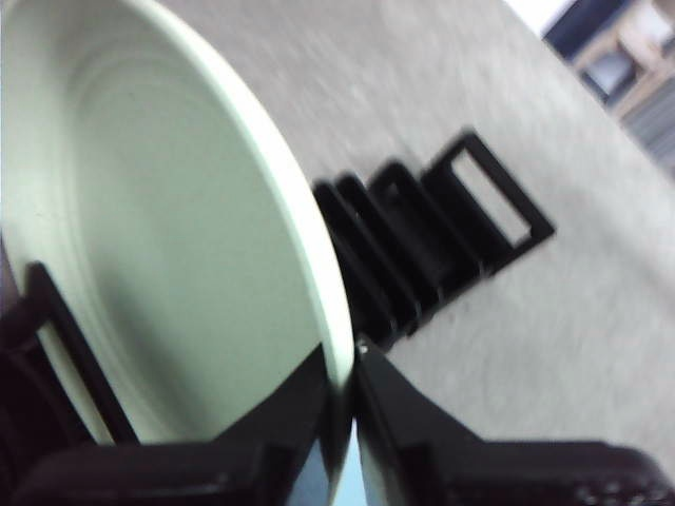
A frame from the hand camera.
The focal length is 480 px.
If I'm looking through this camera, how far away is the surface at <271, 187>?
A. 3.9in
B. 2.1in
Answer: A. 3.9in
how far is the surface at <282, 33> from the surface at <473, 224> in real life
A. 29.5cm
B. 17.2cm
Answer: A. 29.5cm
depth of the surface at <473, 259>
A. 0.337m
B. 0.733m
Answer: A. 0.337m
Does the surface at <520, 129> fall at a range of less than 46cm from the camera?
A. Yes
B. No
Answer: B. No
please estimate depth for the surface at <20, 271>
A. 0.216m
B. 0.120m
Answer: A. 0.216m
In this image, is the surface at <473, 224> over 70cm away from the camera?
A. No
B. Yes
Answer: A. No
